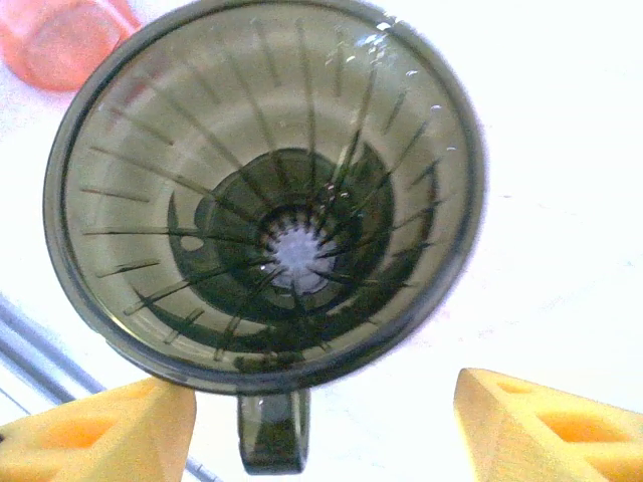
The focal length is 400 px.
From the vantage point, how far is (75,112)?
0.333 feet

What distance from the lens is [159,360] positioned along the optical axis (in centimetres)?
8.1

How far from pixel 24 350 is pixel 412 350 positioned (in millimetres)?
250

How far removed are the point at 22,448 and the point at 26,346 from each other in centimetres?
24.6

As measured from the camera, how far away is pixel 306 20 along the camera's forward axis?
11.2 centimetres

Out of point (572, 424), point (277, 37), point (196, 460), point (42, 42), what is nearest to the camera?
point (572, 424)

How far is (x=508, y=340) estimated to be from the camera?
24.1cm

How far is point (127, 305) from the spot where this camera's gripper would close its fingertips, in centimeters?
5.1

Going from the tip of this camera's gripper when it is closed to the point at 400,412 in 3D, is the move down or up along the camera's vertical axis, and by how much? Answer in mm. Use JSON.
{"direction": "down", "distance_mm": 66}

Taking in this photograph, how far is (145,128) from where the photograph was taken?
119mm

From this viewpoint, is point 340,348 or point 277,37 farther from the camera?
point 277,37

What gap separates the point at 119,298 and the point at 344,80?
89mm

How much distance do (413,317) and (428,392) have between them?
0.179m

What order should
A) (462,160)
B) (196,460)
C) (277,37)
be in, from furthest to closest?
1. (196,460)
2. (277,37)
3. (462,160)

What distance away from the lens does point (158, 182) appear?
0.417ft

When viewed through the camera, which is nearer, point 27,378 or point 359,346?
point 359,346

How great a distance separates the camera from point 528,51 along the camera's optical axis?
29.7cm

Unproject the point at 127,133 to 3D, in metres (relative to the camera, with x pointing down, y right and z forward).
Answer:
(-0.032, -0.055, 0.114)

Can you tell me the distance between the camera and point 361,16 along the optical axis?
4.14 inches

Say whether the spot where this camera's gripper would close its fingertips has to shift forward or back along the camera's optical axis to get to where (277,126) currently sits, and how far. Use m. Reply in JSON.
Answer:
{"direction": "forward", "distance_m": 0.052}

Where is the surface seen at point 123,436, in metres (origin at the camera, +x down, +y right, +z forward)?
(0.031, -0.031, 0.063)

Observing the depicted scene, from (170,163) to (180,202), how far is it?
0.014 m

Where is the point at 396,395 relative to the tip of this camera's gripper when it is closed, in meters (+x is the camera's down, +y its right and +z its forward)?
(0.057, 0.046, 0.144)

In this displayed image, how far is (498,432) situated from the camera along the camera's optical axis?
0.238 ft

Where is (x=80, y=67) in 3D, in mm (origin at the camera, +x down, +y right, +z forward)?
(-128, -172, 286)

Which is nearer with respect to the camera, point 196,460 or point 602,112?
point 196,460

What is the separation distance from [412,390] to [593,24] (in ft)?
1.005
